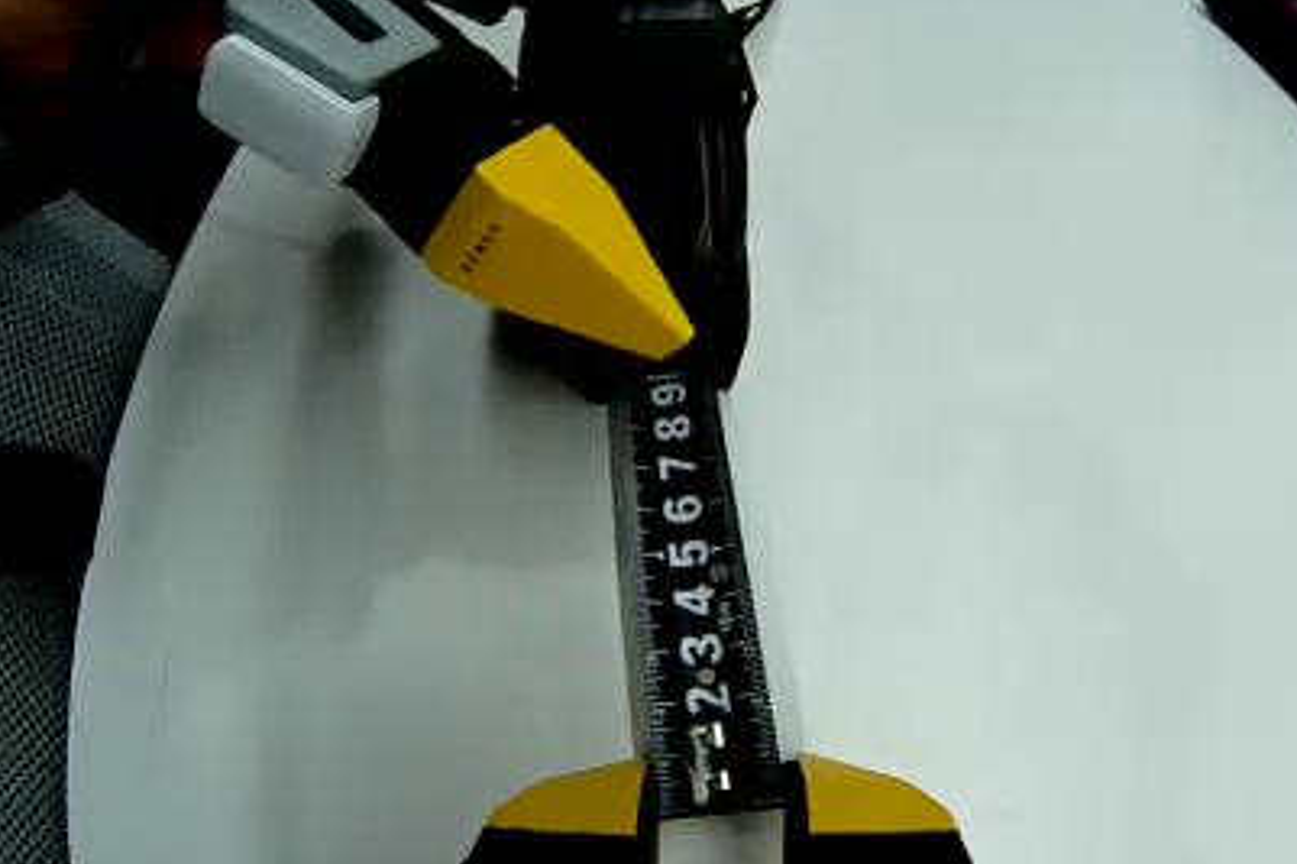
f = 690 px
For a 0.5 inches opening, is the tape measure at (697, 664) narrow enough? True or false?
False.
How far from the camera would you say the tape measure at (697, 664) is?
4.5 inches.
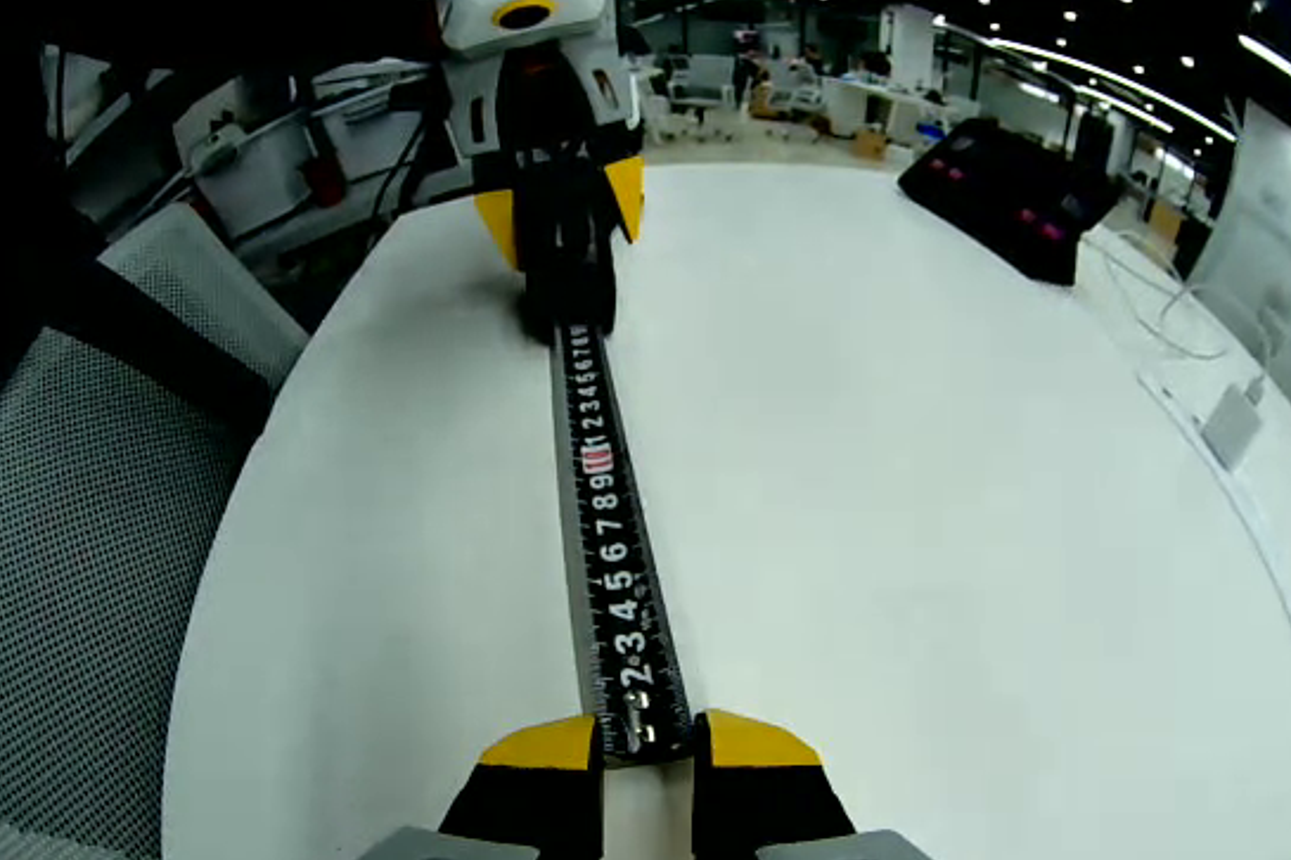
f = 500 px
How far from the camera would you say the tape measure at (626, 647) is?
5.1 inches.
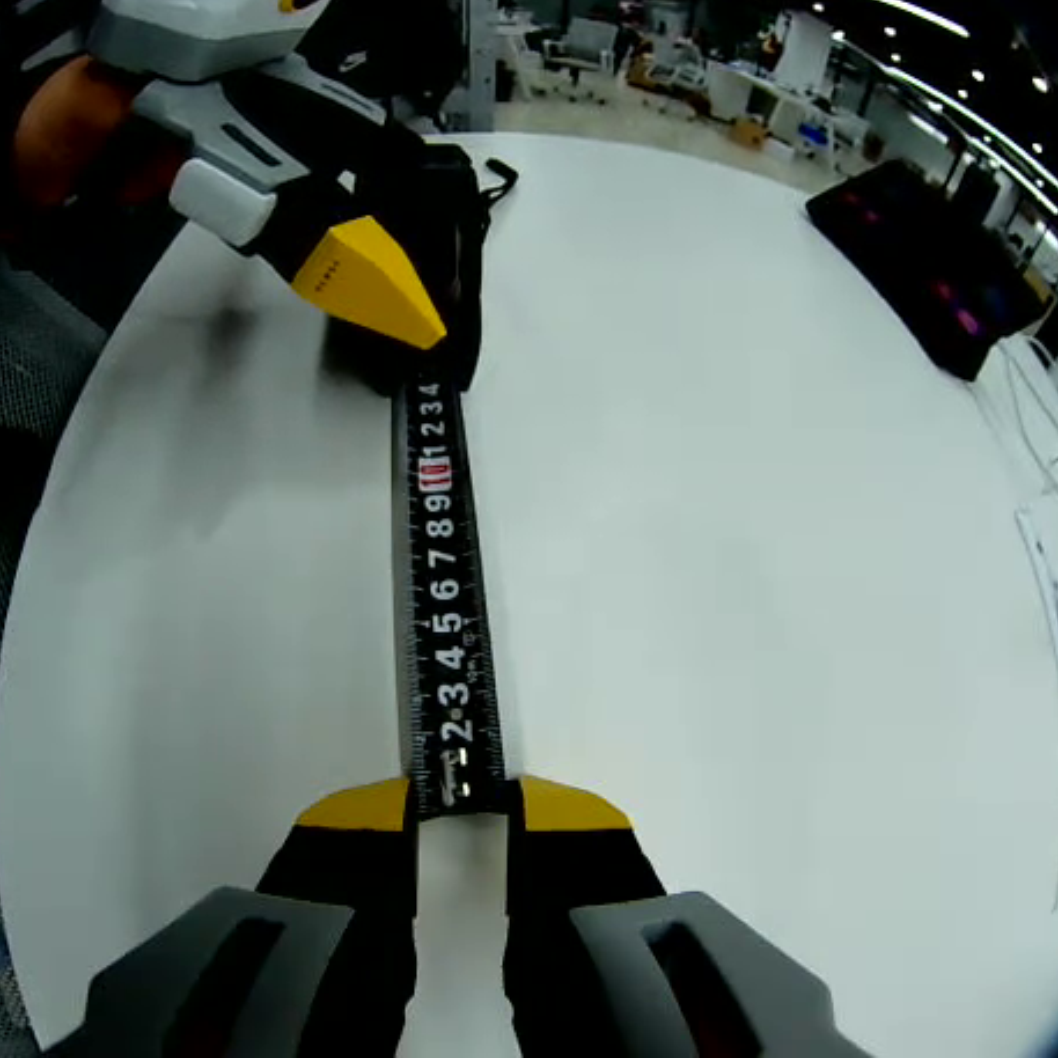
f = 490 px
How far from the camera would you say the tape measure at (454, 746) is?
4.3 inches.
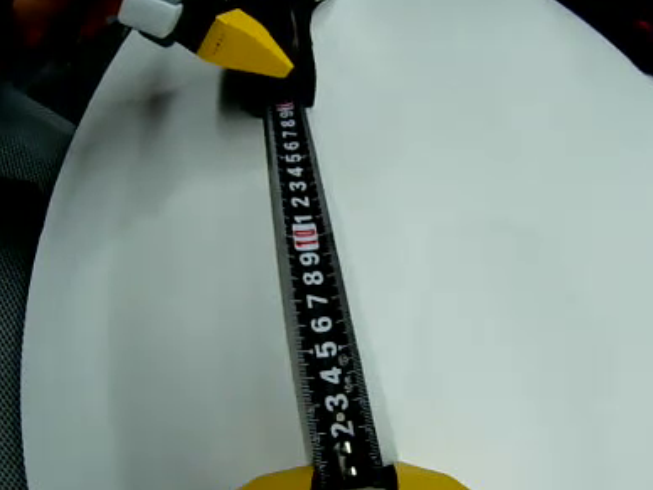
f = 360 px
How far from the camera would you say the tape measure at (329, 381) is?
4.6 inches.
